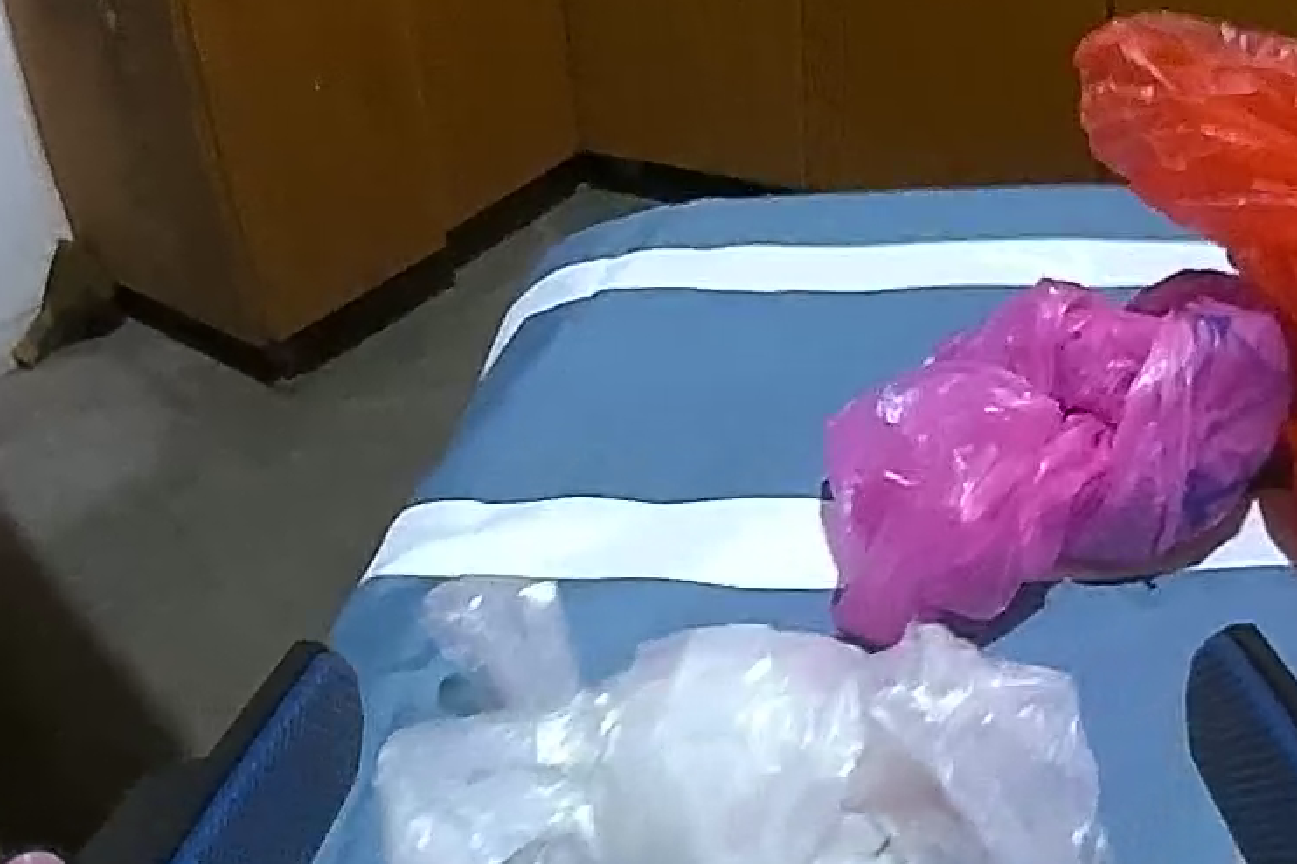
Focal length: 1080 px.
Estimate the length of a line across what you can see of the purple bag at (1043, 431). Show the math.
True span ≈ 6.5 cm
Opposite edges: (1002, 306), (1091, 572)
Span in the image = √((1091 − 1002)² + (572 − 306)²) = 280 px
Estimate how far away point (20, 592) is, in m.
0.97
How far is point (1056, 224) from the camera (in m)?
0.39
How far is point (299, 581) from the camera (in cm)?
98.4
